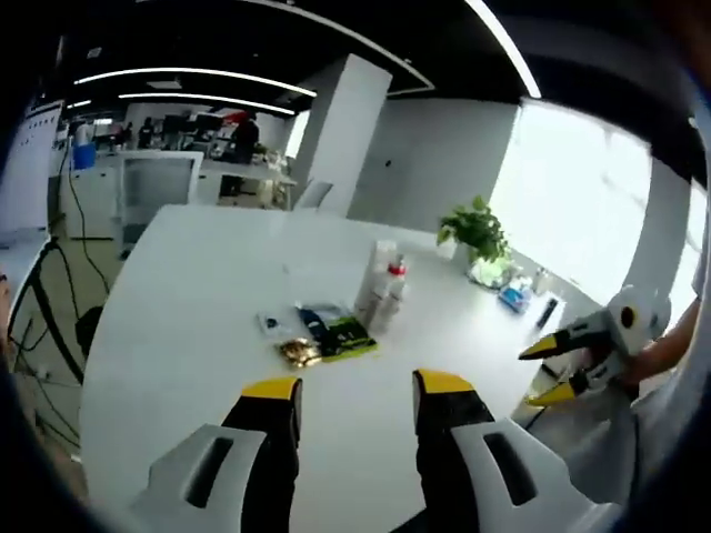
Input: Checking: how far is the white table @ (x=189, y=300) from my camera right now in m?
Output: 0.363
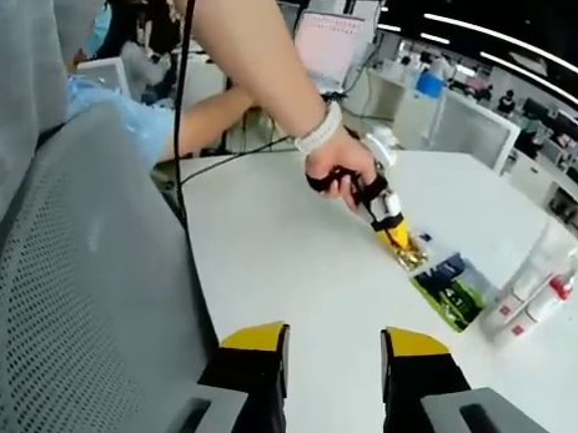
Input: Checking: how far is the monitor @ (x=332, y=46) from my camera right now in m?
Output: 0.683
